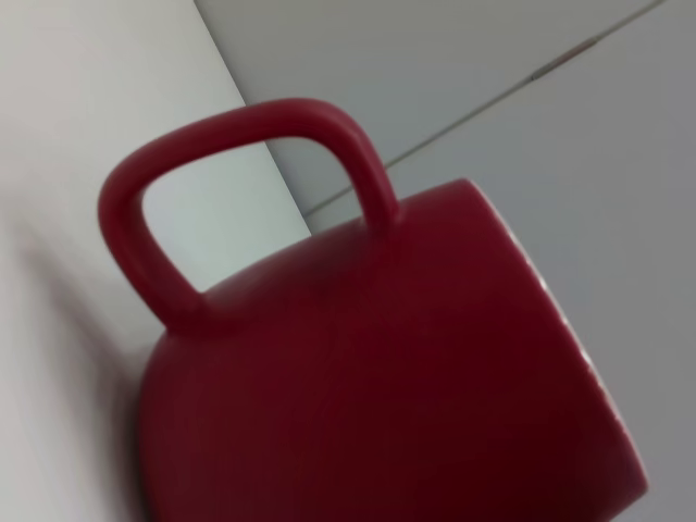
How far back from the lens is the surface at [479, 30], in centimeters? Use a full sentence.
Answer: The estimated depth of the surface at [479, 30] from the camera is 46.9 cm.
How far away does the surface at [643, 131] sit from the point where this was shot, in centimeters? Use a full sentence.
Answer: The z-distance from the camera to the surface at [643, 131] is 44.6 cm.
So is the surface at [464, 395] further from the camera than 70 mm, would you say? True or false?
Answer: True
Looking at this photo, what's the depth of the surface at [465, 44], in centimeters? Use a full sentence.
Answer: From the viewpoint of this photo, the surface at [465, 44] is 47.1 cm away.
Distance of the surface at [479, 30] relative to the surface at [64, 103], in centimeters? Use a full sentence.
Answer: From the surface at [64, 103] to the surface at [479, 30] it is 35.1 cm.
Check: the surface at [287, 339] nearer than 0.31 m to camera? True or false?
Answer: True
